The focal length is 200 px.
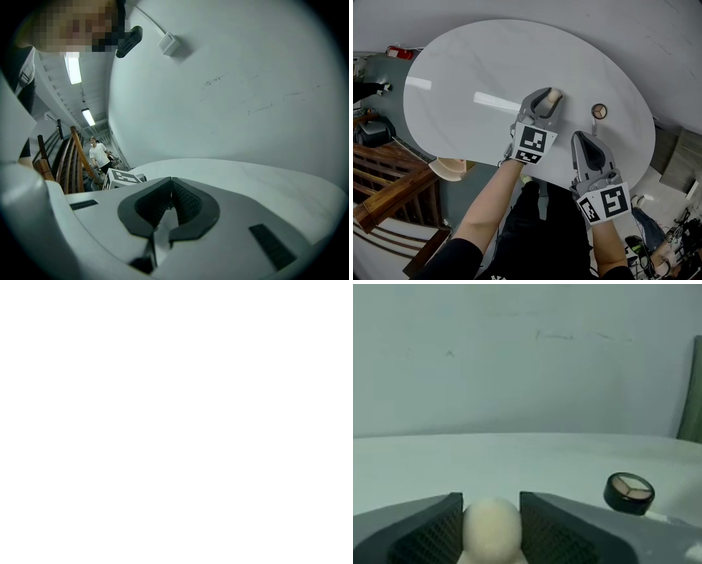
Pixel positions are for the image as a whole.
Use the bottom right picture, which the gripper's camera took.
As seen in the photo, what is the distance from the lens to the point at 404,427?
0.26m

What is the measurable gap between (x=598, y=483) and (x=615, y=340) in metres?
0.35

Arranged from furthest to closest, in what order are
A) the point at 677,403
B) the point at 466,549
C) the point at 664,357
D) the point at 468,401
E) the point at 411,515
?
1. the point at 677,403
2. the point at 664,357
3. the point at 468,401
4. the point at 466,549
5. the point at 411,515

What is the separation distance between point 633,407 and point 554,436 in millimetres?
361

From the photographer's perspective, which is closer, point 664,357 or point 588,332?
point 588,332

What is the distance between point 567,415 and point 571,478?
0.668ft

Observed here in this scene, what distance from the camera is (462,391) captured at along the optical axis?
0.956 ft

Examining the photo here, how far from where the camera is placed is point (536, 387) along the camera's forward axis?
36.0cm

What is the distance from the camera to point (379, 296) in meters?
0.18

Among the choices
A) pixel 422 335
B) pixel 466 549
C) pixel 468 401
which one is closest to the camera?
pixel 466 549

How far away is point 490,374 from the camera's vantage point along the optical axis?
0.31m

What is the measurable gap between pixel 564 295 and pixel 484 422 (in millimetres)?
278

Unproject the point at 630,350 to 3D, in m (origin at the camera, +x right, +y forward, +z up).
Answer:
(0.277, 0.478, 0.187)

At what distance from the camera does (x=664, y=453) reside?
11.84 inches

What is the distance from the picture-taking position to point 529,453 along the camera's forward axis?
0.944 feet

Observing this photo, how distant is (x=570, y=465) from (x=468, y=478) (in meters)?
0.14

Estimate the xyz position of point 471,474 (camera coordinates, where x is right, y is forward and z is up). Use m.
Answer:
(-0.066, 0.228, -0.061)

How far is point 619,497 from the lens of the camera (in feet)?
0.60

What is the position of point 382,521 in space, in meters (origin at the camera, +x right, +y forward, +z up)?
(-0.058, 0.065, -0.042)

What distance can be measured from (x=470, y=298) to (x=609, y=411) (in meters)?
0.42

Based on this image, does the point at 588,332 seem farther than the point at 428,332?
Yes

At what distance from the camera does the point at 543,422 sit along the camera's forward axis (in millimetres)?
396

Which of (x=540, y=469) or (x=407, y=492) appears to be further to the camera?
(x=540, y=469)
